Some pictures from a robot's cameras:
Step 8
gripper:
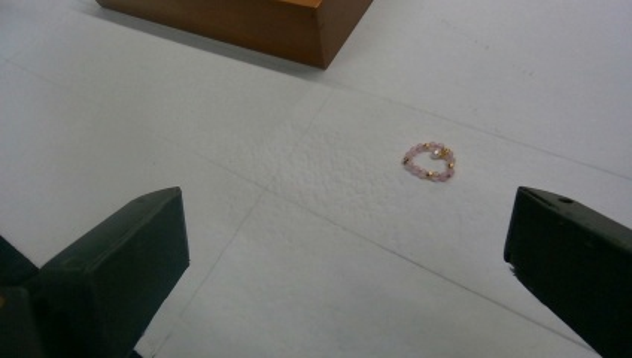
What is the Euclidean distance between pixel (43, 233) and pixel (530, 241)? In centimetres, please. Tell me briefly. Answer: Just about 26.4 centimetres.
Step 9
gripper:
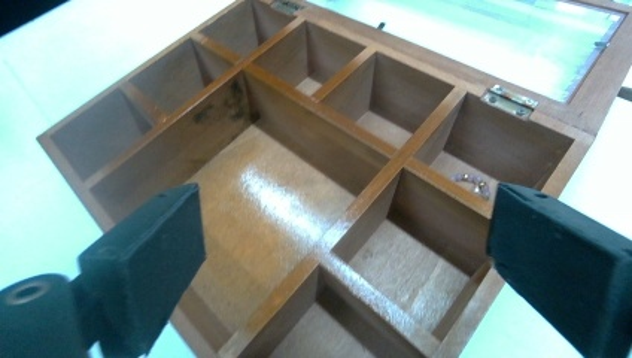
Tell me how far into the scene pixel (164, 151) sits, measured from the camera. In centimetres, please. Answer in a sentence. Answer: It's roughly 20.6 centimetres from the lens.
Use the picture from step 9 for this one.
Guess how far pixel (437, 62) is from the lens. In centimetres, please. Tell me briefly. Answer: Depth: 20.1 centimetres.
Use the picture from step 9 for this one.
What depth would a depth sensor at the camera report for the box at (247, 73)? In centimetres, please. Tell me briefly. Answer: About 21.6 centimetres.
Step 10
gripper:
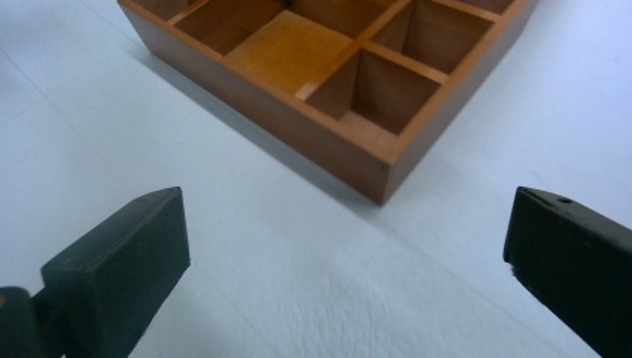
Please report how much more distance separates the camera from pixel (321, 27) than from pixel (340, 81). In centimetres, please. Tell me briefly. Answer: 8.6 centimetres.
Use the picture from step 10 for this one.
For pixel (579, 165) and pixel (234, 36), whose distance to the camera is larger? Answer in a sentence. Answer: It would be pixel (234, 36).
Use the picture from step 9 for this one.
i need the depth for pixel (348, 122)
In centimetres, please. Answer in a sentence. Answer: Pixel (348, 122) sits about 18.0 centimetres away.
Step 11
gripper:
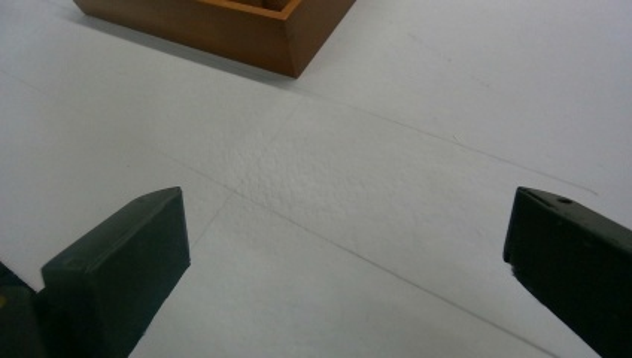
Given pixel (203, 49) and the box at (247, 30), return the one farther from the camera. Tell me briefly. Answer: Farther: pixel (203, 49)
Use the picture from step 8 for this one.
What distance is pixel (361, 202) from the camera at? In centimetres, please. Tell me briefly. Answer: Close to 18.6 centimetres.
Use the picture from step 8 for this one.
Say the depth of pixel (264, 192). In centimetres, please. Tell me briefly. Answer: Maybe 19.8 centimetres.
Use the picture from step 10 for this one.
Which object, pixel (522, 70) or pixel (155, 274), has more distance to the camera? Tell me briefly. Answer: pixel (522, 70)
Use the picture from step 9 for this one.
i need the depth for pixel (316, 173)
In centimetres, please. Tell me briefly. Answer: 22.4 centimetres, roughly.
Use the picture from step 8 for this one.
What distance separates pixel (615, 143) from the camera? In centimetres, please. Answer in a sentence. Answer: Pixel (615, 143) sits about 18.1 centimetres away.
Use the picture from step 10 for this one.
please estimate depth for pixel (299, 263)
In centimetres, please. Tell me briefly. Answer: Estimated at 18.8 centimetres.
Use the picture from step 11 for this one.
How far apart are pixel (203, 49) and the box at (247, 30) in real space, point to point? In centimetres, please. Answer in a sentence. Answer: That's roughly 6.8 centimetres.
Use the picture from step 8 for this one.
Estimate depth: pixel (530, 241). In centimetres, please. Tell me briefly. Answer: 8.4 centimetres, roughly.
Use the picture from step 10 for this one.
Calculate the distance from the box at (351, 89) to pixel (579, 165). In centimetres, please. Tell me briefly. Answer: Roughly 15.1 centimetres in a straight line.
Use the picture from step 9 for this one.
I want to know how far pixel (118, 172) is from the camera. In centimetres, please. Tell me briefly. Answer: About 18.9 centimetres.
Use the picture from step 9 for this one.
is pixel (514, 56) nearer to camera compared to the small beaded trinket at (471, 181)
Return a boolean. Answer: False
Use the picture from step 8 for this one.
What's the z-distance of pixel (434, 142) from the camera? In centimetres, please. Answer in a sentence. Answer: The camera is 19.6 centimetres from pixel (434, 142).
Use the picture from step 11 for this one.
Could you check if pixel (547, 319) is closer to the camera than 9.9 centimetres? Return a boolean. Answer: False
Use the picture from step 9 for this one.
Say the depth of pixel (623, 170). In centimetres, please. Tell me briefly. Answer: 20.0 centimetres from the camera.
